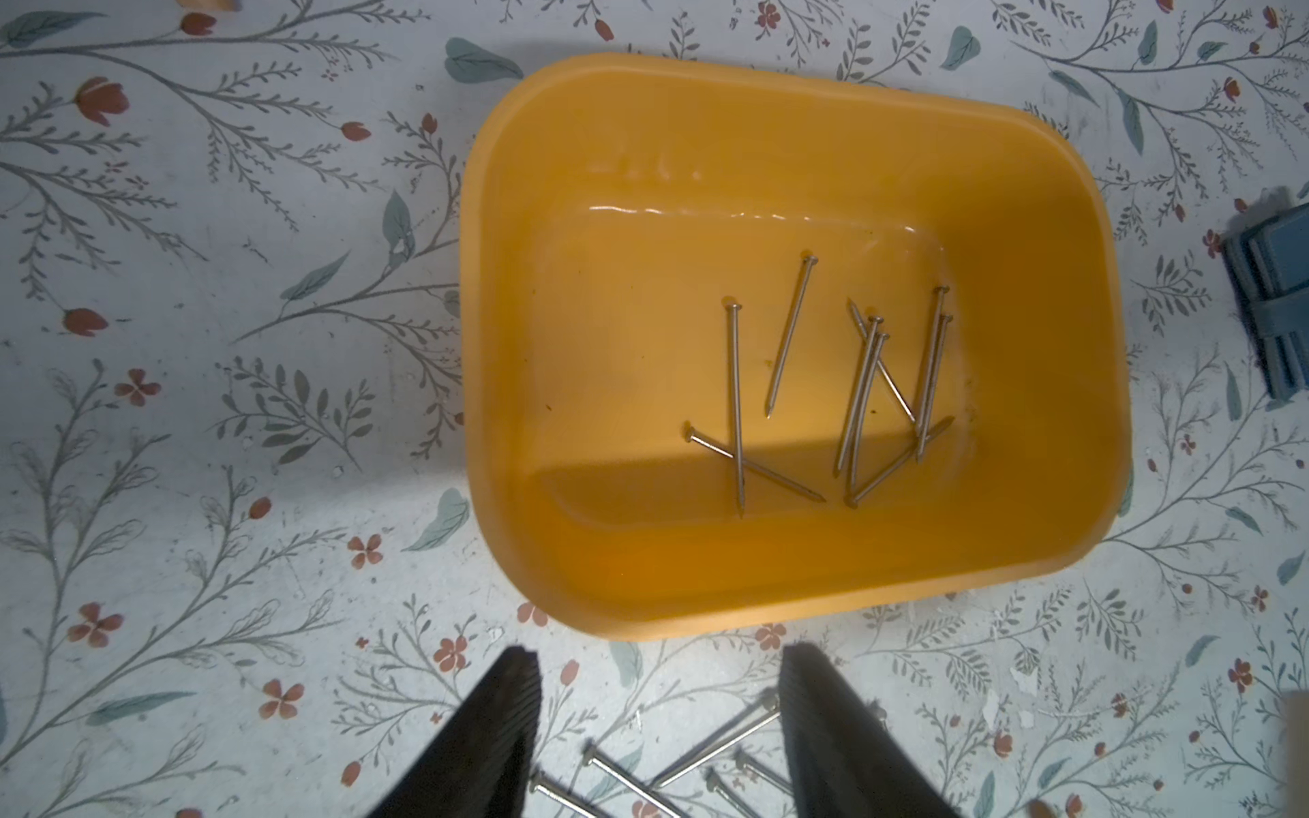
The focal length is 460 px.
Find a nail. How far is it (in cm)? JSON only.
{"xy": [811, 260], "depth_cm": 21.7}
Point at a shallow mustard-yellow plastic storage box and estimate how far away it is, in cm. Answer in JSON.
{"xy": [656, 183], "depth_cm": 19.2}
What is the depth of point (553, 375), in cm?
19.0
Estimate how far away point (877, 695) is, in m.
0.217
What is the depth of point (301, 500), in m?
0.169
